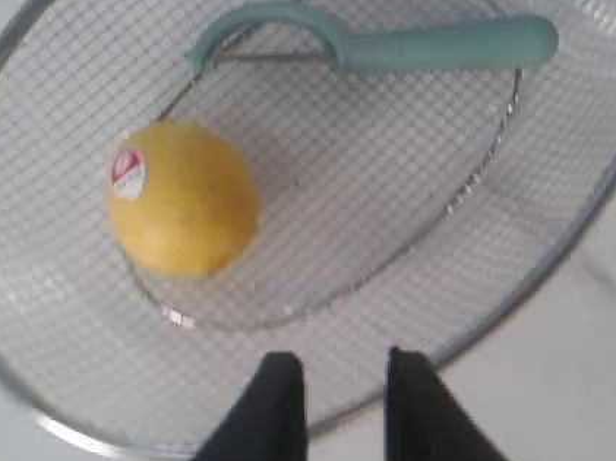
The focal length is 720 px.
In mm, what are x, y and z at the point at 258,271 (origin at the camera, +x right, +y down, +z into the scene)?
(-22, 18, 326)

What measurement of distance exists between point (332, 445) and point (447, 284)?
8.7cm

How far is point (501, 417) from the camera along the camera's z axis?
31.3cm

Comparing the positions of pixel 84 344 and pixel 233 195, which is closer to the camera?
pixel 233 195

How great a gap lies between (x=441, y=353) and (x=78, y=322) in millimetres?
166

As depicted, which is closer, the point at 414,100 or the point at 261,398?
the point at 261,398

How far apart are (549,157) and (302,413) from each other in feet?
0.819

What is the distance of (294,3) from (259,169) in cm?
8.1

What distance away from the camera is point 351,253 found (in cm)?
32.7

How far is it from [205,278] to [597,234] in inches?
7.09

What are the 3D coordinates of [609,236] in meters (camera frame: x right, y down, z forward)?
(0.138, 0.003, 0.327)

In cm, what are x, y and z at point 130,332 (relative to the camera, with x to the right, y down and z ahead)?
(-7.9, 4.6, 32.6)

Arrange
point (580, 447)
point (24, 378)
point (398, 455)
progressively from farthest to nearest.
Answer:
1. point (580, 447)
2. point (24, 378)
3. point (398, 455)

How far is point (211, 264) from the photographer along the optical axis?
0.283m

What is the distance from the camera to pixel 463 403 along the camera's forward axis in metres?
0.316

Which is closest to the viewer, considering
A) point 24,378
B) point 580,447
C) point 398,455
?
point 398,455

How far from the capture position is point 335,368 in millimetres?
322

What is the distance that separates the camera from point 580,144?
0.306m

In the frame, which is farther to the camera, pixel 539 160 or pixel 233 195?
pixel 539 160

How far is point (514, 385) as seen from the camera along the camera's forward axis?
316 millimetres

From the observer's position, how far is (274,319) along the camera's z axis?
12.82 inches

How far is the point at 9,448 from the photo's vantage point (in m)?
0.320

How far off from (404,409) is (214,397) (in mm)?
236
